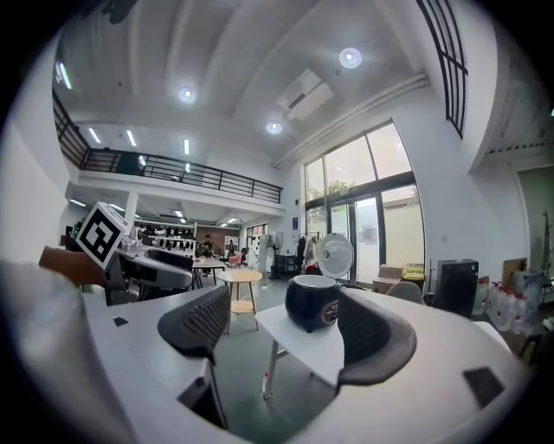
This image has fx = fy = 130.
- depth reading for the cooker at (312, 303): 0.6 meters
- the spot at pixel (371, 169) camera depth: 4.0 meters
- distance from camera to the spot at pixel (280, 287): 4.6 meters
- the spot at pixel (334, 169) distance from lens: 5.4 meters
